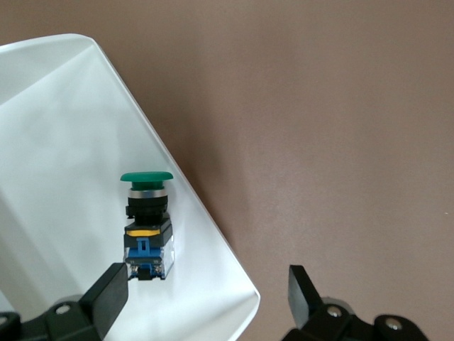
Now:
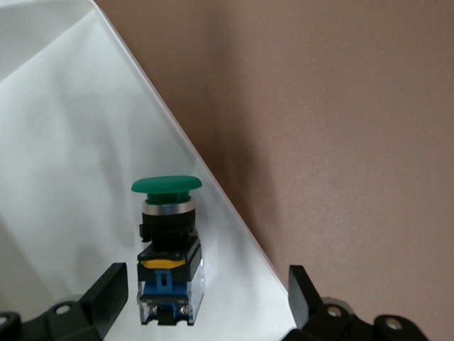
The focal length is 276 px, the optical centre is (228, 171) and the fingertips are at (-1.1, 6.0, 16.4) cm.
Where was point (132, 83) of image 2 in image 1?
[121, 101]
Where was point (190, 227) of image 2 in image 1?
[163, 208]
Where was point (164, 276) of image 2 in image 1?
[144, 243]
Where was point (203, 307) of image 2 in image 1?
[172, 271]
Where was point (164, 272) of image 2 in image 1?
[143, 239]
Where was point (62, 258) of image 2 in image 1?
[60, 239]
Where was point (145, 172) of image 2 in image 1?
[130, 169]
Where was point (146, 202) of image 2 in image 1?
[131, 189]
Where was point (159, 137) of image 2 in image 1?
[141, 142]
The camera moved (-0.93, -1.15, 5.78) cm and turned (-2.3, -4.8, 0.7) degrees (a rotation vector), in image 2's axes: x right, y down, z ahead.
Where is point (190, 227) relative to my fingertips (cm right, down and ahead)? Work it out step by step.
Match in image 1: (163, 208)
Lens distortion: small
With the camera's turn undone = (163, 208) rotated by (2.3, 4.8, -0.7) degrees = (188, 197)
Shift in y = 197 - 227 = -30 px
Pixels from centre = 197 - 171 = 26 px
Depth = (focal length * move down - pixels from centre * move ahead) / shift = (276 * (-1.15) - 26 * 5.78) / (-30) = (-317.4 - 150.28) / (-30) = -467.68 / (-30) = 15.6 cm
Right of the camera = (x - centre x) * depth / focal length = (190 - 228) * 15.6 / 276 = -2.1 cm
Down from the camera = (y - centre y) * depth / focal length = (227 - 171) * 15.6 / 276 = 3.2 cm
Offset = (right, down, depth) - fingertips = (-2.1, 3.2, 15.6) - (-1.1, 6.0, 16.4) = (-1.0, -2.8, -0.8) cm
Between the fingers? no
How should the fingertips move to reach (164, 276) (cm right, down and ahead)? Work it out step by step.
Match in image 1: (144, 243)
Lens distortion: small
With the camera's turn undone = (144, 243) rotated by (2.3, 4.8, -0.7) degrees = (170, 231)
Shift in y = 231 - 276 = -45 px
Pixels from centre = 231 - 171 = 60 px
Depth = (focal length * move down - pixels from centre * move ahead) / shift = (276 * (-1.15) - 60 * 5.78) / (-45) = (-317.4 - 346.8) / (-45) = -664.2 / (-45) = 14.8 cm
Right of the camera = (x - centre x) * depth / focal length = (164 - 228) * 14.8 / 276 = -3.4 cm
Down from the camera = (y - centre y) * depth / focal length = (276 - 171) * 14.8 / 276 = 5.6 cm
Offset = (right, down, depth) - fingertips = (-3.4, 5.6, 14.8) - (-1.1, 6.0, 16.4) = (-2.3, -0.4, -1.6) cm
Between the fingers? maybe
